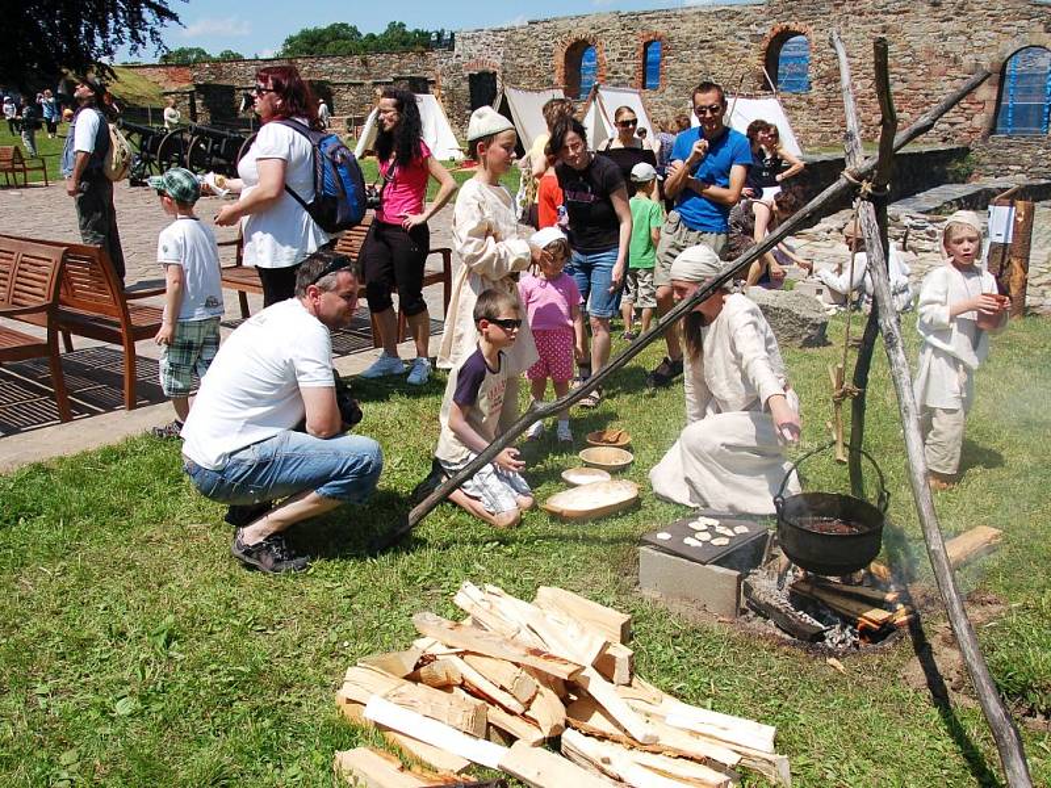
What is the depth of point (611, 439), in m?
5.996
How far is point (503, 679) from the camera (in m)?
3.258
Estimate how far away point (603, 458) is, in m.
5.691
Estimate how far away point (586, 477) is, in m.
5.443
